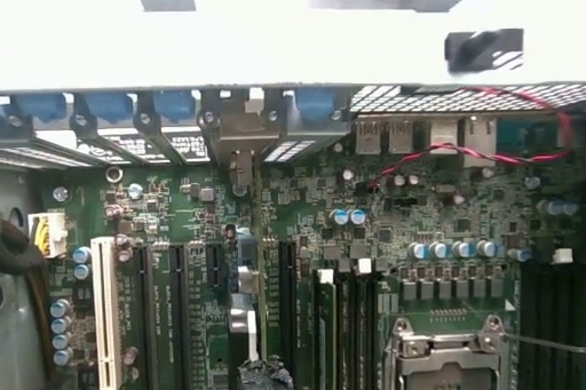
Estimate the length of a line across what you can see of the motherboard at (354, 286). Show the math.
True size ≈ 27.3 cm
Endpoints: (51, 277), (519, 291)
Size in pixels = √((519 − 51)² + (291 − 277)²) = 468 px
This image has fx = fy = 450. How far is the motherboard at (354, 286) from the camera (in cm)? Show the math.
Depth = focal length × true size / size in pixels = 450 × 27.3 / 468 = 26.2 cm
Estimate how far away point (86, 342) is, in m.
0.258
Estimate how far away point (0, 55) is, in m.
0.101
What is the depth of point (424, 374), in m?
0.265
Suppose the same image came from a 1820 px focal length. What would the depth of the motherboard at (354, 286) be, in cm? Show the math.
Depth = focal length × true size / size in pixels = 1820 × 27.3 / 468 = 106.2 cm
